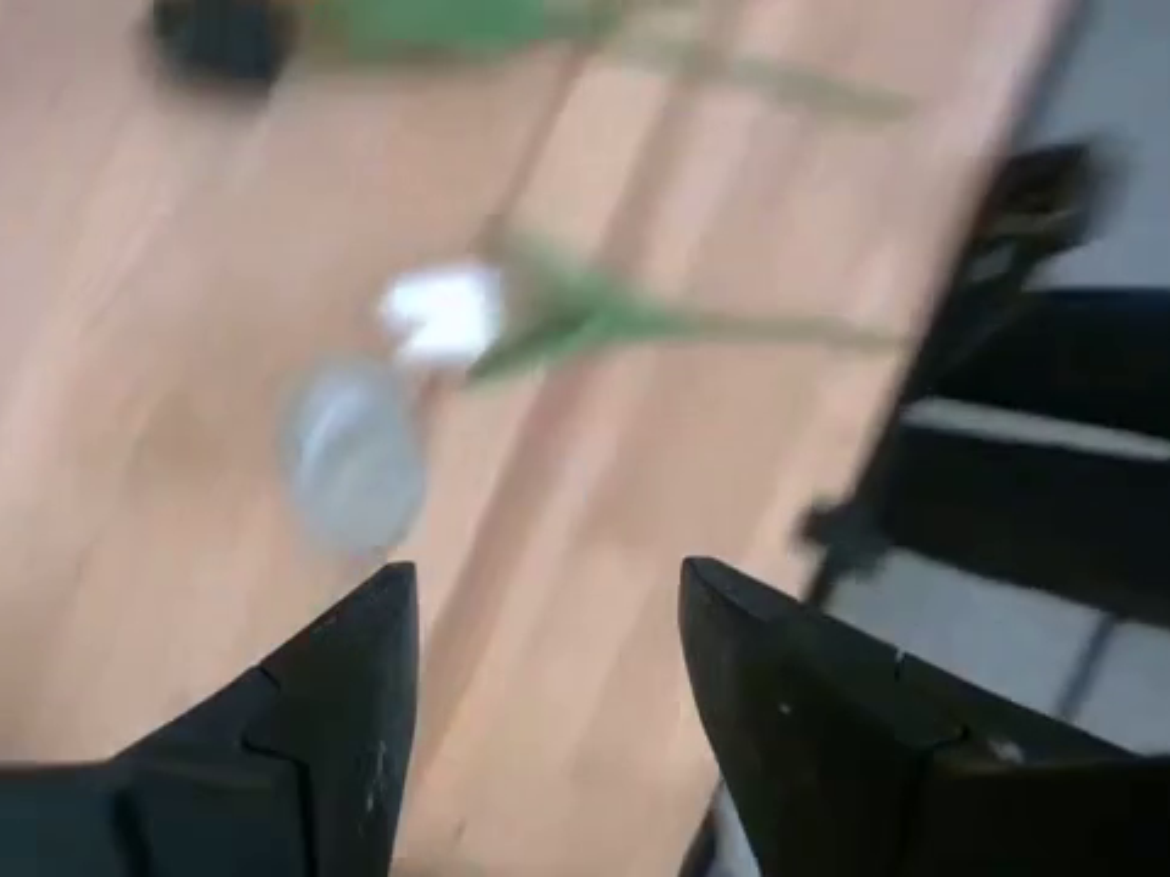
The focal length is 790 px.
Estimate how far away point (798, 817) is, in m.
0.075
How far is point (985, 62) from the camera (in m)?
0.389
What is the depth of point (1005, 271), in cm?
39.5
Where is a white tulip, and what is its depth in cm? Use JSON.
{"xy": [447, 310], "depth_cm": 32.2}
